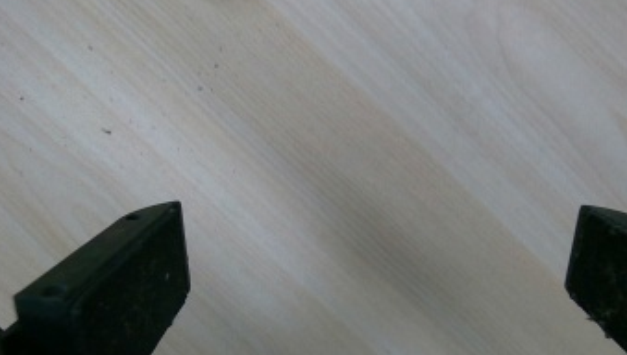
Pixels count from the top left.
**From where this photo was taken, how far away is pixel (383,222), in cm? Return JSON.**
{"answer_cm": 17.6}

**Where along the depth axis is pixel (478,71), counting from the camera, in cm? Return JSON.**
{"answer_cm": 17.1}

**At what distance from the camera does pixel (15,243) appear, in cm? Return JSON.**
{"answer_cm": 18.9}

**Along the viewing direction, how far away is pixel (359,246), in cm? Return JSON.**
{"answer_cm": 17.7}

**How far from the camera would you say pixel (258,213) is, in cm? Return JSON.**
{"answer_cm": 18.0}

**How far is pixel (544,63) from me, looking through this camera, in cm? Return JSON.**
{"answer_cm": 16.9}

